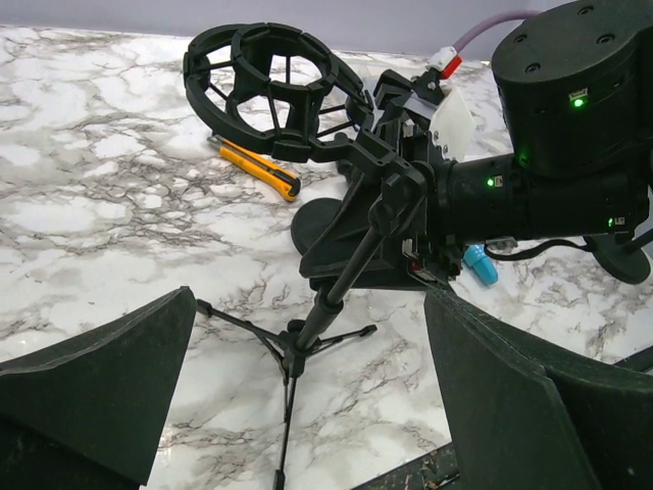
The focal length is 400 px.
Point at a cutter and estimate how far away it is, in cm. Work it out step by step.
Location: (260, 168)
Edge pixels: (216, 137), (298, 192)
Span in pixels = sqrt((298 - 216)^2 + (192 - 137)^2) = 99 px
Real span: about 13.8 cm
Depth = focal length * real span / span in pixels = 400 * 13.8 / 99 = 55.8 cm
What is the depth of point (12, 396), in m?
0.06
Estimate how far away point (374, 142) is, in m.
0.19
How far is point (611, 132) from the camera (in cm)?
18.5
